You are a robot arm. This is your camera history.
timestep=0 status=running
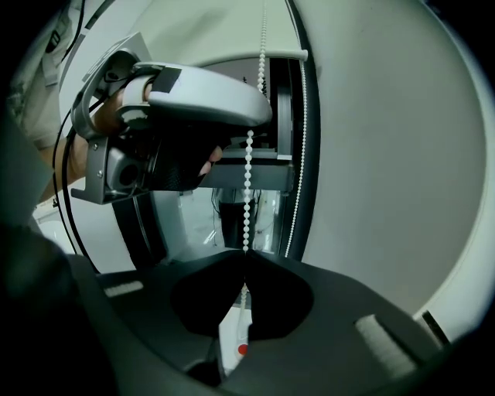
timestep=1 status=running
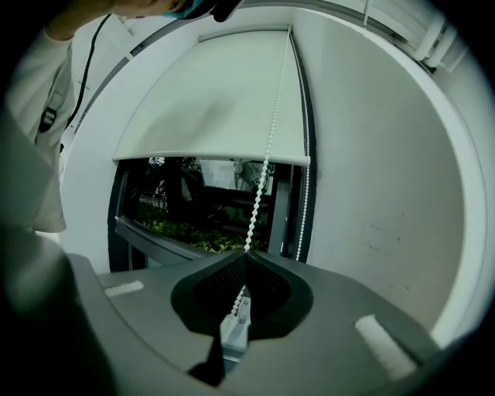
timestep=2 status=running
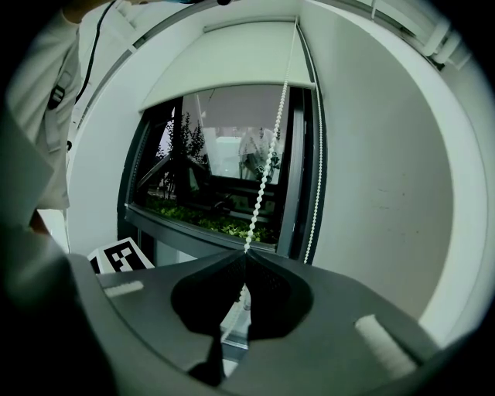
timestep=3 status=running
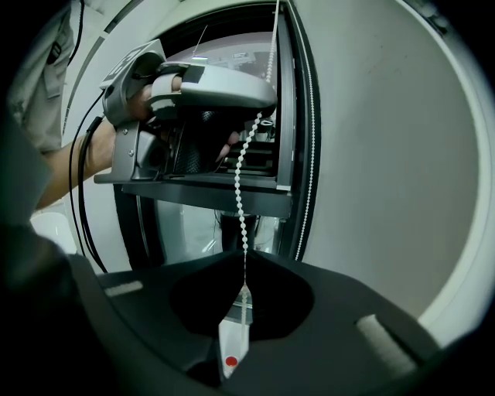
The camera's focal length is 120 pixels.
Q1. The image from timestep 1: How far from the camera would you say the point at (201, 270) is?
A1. I'd say 64 mm.

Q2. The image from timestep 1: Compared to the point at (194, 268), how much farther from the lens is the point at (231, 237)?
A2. by 640 mm

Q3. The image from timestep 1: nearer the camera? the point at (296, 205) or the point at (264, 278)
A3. The point at (264, 278) is the nearer one.

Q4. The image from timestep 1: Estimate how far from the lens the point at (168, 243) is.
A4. Its depth is about 301 mm.

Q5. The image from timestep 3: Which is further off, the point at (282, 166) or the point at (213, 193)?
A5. The farther one is the point at (213, 193).

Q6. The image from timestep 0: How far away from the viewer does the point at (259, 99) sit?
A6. The camera is 70 mm from the point at (259, 99).

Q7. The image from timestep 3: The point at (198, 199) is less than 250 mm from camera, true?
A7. no

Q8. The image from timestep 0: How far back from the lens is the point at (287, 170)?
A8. 268 mm or so.

